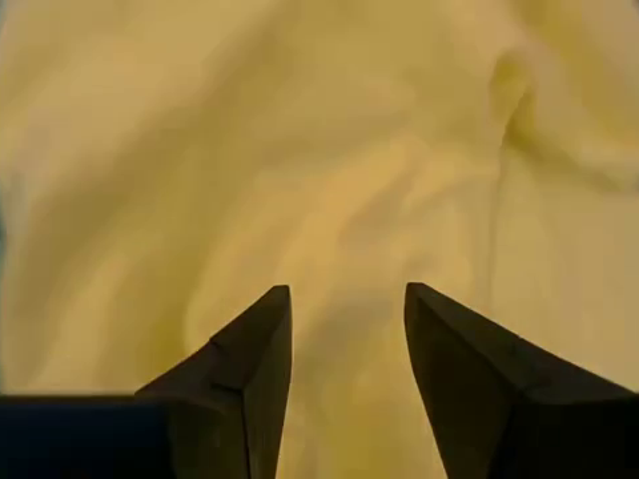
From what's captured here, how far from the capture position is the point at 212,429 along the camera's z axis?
0.152 feet

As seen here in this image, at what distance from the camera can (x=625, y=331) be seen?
195 millimetres

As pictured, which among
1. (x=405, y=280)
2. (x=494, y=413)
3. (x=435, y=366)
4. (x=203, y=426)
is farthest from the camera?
(x=405, y=280)

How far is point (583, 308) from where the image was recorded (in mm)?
193

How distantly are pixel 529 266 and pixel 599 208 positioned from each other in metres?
0.058

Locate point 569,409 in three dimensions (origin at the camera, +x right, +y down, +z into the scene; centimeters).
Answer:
(2.9, 2.0, 5.1)

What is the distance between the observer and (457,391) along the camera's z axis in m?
0.078

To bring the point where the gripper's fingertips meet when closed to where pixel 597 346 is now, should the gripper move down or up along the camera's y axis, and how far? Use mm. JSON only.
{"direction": "down", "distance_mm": 27}

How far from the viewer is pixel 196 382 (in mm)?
61

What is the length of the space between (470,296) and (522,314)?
0.085ft

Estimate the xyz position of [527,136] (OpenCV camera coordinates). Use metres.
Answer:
(0.098, -0.049, 0.206)

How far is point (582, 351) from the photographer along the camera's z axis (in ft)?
0.604

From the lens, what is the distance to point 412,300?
0.101 metres

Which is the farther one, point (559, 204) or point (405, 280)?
point (559, 204)

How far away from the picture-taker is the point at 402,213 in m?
0.175

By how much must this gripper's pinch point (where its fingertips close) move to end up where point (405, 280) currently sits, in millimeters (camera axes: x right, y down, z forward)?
(27, -3, 59)

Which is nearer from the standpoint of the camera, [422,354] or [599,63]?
[422,354]

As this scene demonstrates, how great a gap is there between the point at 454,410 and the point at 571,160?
0.575 feet

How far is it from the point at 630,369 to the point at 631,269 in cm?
4.9

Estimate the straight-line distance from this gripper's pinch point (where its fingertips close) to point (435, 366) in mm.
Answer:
29

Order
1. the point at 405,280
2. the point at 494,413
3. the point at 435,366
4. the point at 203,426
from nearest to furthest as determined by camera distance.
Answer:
the point at 203,426
the point at 494,413
the point at 435,366
the point at 405,280

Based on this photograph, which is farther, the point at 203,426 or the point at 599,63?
the point at 599,63

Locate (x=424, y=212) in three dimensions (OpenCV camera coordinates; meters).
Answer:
(0.042, -0.011, 0.178)

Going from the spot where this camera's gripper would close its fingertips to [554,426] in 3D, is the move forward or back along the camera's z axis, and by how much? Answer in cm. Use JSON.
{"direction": "back", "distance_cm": 5.6}

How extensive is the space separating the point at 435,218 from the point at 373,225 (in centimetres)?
2.8

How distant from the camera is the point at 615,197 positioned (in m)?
0.219

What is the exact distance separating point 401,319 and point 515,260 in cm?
6.5
